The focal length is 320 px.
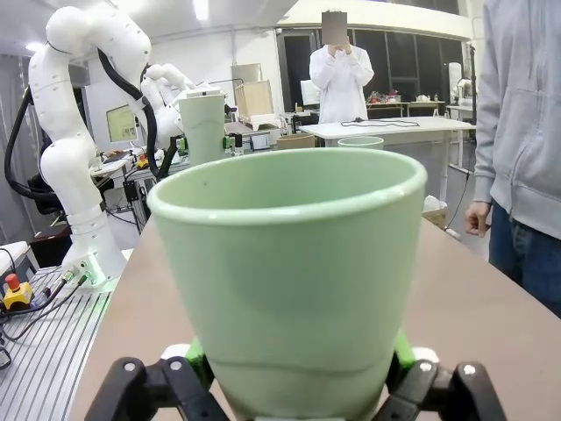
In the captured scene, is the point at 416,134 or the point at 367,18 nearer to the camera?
the point at 416,134

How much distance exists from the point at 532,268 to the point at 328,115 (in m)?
2.007

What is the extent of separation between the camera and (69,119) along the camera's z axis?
1.982 ft

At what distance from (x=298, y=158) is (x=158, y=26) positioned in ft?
17.931

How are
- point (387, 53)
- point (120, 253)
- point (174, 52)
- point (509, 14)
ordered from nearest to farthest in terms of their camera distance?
point (509, 14), point (120, 253), point (174, 52), point (387, 53)

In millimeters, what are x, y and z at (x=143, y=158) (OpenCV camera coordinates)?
(-1086, -489, 2292)

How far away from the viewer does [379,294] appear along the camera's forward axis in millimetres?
68

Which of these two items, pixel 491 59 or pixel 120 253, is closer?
pixel 491 59

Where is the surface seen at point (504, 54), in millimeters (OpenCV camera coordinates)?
(480, -355, 484)

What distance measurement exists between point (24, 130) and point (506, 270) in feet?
17.037

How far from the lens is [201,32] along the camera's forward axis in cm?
470.5

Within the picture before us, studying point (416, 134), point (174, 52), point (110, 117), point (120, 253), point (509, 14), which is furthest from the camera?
point (174, 52)

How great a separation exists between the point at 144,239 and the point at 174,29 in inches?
206.10

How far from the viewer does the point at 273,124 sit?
232.8cm

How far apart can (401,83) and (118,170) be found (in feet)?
18.368

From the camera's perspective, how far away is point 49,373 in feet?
1.507

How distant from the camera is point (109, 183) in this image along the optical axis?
2.328 m

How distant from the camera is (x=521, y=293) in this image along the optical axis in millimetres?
336

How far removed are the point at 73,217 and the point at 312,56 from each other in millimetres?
2124

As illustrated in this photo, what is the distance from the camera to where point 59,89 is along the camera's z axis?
1.822 ft

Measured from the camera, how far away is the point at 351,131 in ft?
5.749

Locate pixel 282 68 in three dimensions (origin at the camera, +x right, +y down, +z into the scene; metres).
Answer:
(0.036, -2.783, 5.332)

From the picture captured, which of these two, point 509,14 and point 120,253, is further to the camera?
point 120,253
